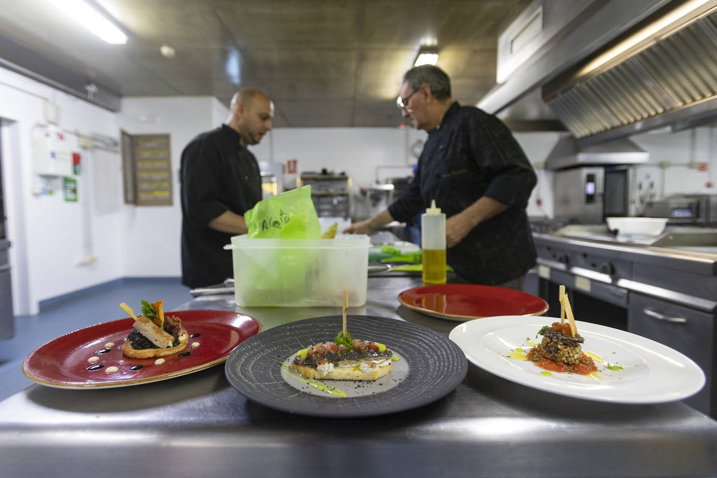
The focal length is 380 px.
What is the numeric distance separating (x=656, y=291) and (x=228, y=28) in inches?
150

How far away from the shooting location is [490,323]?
2.36 ft

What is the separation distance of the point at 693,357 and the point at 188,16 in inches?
163

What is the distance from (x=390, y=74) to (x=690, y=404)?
4156mm

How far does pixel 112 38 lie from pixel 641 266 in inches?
184

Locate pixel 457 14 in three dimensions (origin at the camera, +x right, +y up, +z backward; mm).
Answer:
(860, 1944, -3256)

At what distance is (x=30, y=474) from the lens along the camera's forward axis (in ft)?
1.36

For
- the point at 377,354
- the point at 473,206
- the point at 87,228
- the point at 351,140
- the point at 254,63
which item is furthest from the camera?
the point at 351,140

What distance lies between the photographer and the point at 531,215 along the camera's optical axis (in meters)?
6.57

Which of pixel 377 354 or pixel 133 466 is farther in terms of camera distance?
pixel 377 354

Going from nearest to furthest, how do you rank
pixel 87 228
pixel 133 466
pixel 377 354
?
pixel 133 466, pixel 377 354, pixel 87 228

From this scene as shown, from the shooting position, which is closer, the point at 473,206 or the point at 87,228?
the point at 473,206

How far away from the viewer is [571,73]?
249cm

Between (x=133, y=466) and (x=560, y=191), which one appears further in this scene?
(x=560, y=191)

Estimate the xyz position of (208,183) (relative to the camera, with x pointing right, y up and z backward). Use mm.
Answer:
(-769, 283, -1937)

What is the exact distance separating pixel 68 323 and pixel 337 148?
199 inches

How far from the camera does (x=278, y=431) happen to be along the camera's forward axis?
1.40 ft

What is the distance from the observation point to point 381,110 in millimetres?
6141

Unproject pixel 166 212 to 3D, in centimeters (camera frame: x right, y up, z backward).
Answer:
(-292, 41, -573)

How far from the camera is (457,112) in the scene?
5.57 ft

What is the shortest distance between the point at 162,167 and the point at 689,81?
5932 millimetres

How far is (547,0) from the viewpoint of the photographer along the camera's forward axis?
88.1 inches

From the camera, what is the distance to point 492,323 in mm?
718
